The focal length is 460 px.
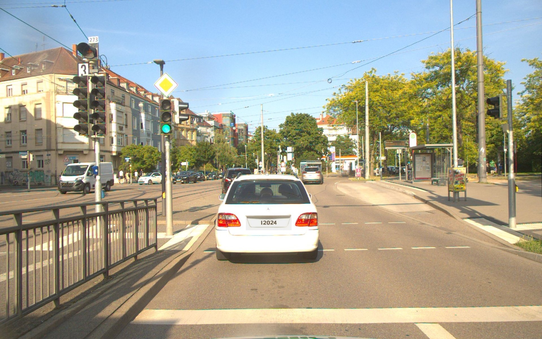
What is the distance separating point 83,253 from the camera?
5064 millimetres

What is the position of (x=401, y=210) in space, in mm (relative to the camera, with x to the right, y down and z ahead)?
(4605, 1503, 16651)

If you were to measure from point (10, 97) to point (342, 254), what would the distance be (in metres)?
70.3

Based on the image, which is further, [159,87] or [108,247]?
[159,87]

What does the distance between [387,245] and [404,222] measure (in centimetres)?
408

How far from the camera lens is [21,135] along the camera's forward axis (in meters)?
63.9

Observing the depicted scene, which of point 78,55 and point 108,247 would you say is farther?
point 78,55

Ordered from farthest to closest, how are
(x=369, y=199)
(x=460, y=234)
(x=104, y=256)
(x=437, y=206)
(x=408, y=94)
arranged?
(x=408, y=94), (x=369, y=199), (x=437, y=206), (x=460, y=234), (x=104, y=256)

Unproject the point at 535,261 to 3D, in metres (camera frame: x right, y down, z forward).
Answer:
(4.37, 1.51, 7.67)

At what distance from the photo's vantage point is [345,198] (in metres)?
23.3

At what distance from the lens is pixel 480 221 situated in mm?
12565

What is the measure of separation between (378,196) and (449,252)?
15.0 m

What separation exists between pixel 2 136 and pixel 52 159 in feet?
35.6

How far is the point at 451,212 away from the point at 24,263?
42.8 feet

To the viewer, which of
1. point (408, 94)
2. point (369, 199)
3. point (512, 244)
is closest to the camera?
point (512, 244)

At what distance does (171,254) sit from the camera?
8.10 m

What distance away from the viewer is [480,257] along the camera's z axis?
314 inches

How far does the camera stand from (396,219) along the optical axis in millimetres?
13955

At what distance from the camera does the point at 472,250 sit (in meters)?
8.73

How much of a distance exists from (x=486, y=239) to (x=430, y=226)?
2349 mm

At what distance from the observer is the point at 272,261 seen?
7.45 meters

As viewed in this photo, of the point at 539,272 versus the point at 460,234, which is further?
the point at 460,234

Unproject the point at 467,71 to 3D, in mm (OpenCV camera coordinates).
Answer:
(15769, -7449, 37508)
